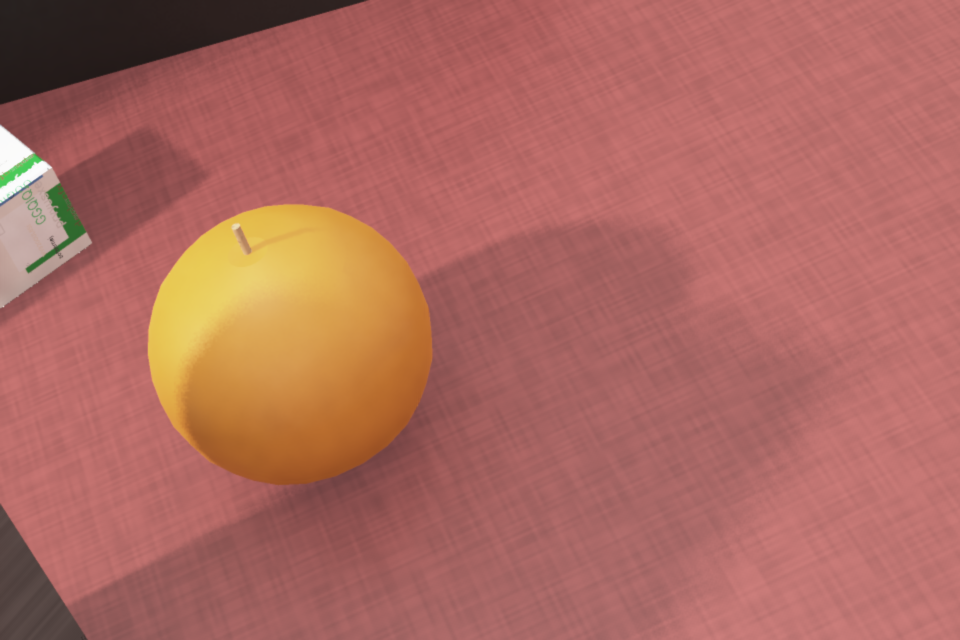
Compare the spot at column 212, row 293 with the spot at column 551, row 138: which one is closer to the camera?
spot at column 212, row 293

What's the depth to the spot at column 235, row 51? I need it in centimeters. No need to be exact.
86

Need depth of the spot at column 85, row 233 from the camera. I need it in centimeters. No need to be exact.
80

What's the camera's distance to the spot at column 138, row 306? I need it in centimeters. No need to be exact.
77

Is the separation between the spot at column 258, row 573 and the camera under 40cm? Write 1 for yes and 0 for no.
0

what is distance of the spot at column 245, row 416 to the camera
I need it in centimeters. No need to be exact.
65

